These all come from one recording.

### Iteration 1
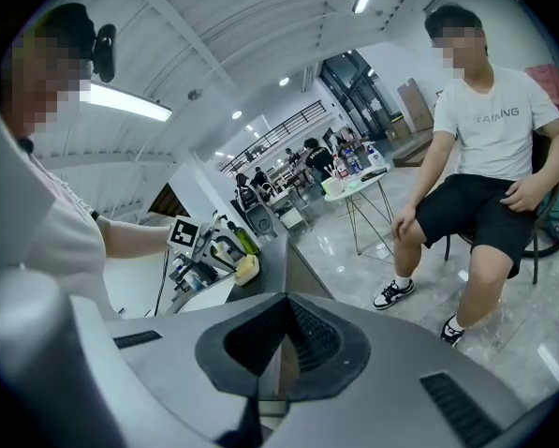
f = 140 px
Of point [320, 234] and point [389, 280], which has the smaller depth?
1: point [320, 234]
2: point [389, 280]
2
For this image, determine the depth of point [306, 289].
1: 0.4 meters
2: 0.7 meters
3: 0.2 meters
1
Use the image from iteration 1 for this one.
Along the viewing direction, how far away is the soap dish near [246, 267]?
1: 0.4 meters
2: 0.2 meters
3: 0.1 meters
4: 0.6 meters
1
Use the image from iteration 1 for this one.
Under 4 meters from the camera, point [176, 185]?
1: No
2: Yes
2

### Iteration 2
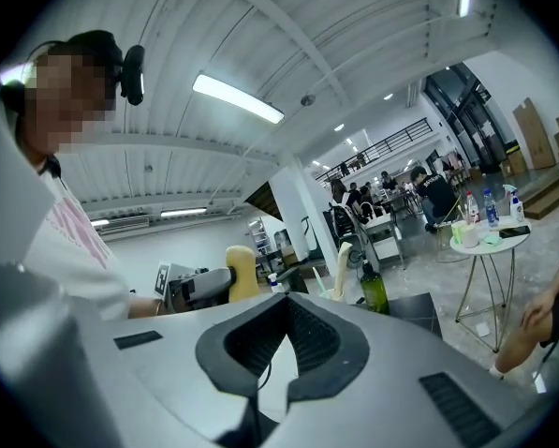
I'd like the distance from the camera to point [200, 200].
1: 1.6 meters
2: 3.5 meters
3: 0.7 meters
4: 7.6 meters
2
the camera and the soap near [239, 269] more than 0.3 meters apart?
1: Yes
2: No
2
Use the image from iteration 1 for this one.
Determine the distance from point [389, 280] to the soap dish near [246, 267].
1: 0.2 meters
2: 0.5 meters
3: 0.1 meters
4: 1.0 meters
4
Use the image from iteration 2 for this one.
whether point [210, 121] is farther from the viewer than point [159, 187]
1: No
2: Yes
1
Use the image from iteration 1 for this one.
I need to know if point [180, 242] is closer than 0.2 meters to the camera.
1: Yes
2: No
2
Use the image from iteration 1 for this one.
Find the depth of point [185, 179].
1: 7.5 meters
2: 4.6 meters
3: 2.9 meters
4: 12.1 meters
3
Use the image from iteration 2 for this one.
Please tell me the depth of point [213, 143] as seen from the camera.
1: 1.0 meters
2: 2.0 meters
2
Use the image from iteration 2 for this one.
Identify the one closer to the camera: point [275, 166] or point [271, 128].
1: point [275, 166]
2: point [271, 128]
2
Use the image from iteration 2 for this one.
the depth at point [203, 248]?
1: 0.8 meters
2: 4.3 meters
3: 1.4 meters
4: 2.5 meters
2
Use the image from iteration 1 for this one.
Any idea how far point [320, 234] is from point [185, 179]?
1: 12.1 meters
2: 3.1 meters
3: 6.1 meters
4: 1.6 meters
2
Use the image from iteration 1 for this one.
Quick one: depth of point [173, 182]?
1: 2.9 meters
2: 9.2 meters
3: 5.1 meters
1
